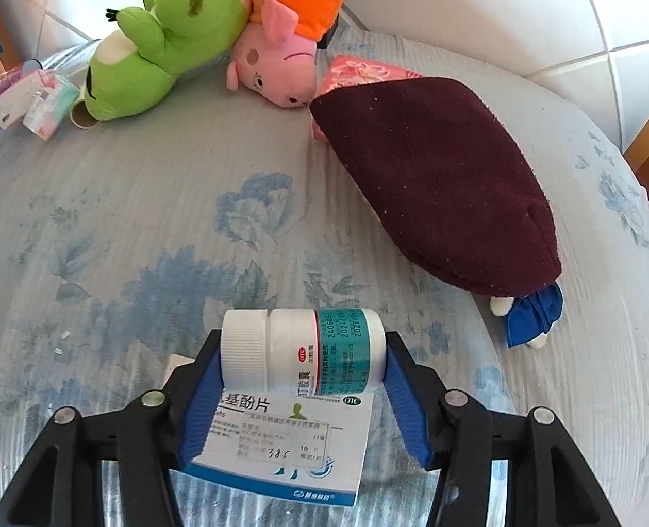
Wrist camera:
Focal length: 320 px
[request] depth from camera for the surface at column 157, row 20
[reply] Approximately 19.0 cm.
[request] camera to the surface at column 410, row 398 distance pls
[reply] Approximately 8.1 cm.
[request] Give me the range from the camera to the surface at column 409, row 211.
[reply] Approximately 17.3 cm.
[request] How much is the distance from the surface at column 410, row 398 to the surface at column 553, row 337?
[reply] Approximately 20.8 cm.
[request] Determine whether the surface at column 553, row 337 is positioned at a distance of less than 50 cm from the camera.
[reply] Yes.
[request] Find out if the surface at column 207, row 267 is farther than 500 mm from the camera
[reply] No.
